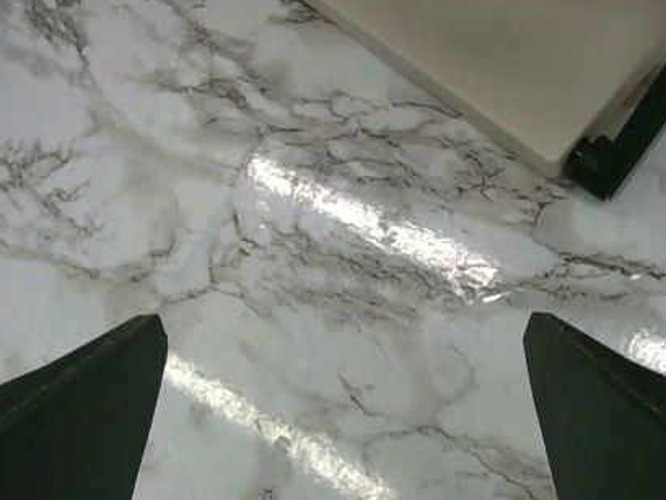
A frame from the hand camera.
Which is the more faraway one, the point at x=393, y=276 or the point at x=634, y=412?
the point at x=393, y=276

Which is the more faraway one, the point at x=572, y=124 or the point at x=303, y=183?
the point at x=303, y=183

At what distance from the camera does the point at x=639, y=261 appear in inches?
~11.5 inches

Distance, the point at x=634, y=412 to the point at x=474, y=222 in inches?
~9.4 inches

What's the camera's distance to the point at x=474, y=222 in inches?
~12.7 inches

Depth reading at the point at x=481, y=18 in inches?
~12.4 inches

